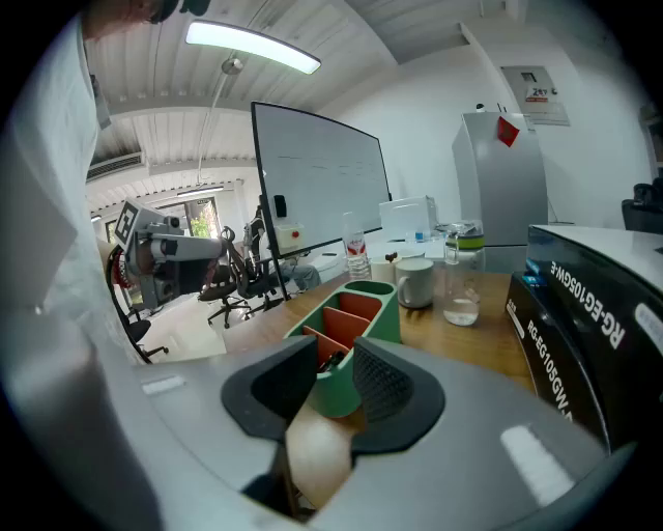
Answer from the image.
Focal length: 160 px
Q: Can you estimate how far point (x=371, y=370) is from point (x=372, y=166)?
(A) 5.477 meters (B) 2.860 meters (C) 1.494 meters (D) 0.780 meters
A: (C) 1.494 meters
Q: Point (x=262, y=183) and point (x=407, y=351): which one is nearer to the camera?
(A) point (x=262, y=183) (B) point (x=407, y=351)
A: (B) point (x=407, y=351)
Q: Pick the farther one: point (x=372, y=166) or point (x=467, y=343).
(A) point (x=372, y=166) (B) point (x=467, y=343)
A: (A) point (x=372, y=166)
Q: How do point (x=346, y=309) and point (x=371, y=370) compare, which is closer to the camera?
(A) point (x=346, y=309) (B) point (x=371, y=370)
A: (B) point (x=371, y=370)
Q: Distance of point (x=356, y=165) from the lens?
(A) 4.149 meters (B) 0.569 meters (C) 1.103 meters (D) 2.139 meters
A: (C) 1.103 meters
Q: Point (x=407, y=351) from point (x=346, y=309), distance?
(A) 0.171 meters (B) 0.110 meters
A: (A) 0.171 meters
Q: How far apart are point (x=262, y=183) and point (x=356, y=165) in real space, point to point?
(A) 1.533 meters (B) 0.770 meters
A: (B) 0.770 meters
